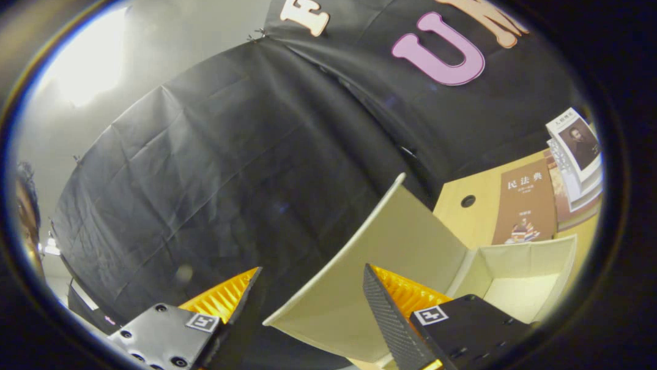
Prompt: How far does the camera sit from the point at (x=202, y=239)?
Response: Approximately 582 millimetres.

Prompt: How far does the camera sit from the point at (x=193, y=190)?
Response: Approximately 613 millimetres.

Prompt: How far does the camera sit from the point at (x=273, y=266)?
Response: Approximately 636 millimetres.

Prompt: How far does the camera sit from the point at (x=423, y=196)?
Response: Approximately 853 millimetres.

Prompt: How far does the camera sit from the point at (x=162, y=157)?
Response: Approximately 592 millimetres.

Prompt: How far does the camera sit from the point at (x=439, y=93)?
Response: Approximately 613 millimetres.

